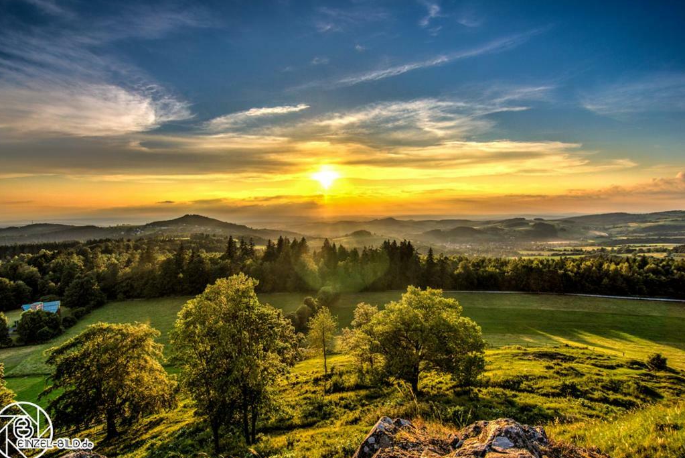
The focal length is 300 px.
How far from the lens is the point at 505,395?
2953cm

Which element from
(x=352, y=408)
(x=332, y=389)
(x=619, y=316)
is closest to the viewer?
(x=352, y=408)

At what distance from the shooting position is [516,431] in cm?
625

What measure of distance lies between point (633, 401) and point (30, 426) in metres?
46.9

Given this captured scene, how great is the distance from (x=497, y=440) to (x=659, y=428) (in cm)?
705

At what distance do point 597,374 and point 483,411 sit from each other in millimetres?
22652

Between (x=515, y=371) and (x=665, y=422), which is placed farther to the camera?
(x=515, y=371)

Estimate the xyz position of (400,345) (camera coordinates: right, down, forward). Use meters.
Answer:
(6.12, 12.52, 31.89)

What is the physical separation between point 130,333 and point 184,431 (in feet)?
42.0

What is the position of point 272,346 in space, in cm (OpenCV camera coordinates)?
(-562, 951, 2391)

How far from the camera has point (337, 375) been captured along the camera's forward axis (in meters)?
39.6

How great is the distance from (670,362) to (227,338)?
69184 mm

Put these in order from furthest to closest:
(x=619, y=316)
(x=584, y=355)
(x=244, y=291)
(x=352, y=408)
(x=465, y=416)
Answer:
(x=619, y=316) → (x=584, y=355) → (x=352, y=408) → (x=244, y=291) → (x=465, y=416)

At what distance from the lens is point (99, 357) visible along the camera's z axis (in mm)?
31547

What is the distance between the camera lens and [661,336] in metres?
66.2

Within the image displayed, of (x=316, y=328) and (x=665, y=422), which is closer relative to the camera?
(x=665, y=422)

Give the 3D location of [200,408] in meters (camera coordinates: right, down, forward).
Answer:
(-10.10, 12.87, 21.30)

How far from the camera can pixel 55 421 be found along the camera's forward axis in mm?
29177

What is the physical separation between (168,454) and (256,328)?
34.9 feet

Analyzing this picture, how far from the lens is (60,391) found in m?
48.2

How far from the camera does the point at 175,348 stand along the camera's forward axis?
22.6 m

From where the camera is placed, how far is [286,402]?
3250cm

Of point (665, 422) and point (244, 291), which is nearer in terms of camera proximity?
point (665, 422)
